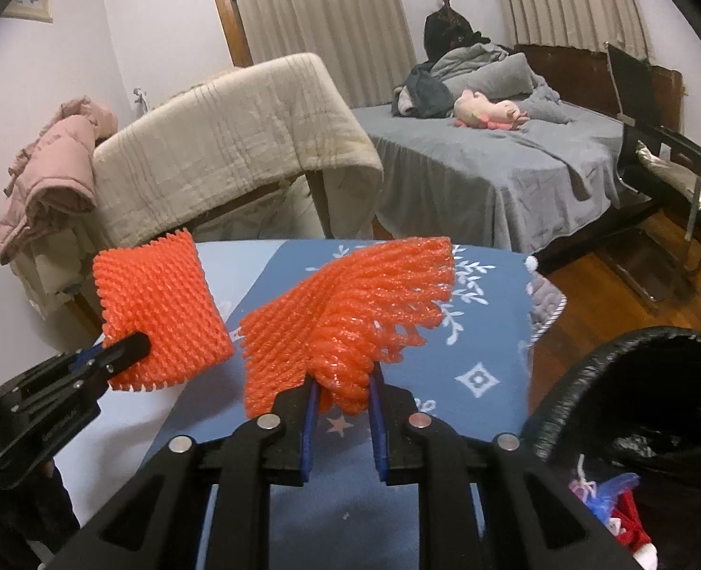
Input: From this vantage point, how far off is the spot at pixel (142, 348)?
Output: 0.152 m
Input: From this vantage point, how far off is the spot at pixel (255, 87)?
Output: 0.477 m
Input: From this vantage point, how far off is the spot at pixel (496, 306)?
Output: 0.251 m
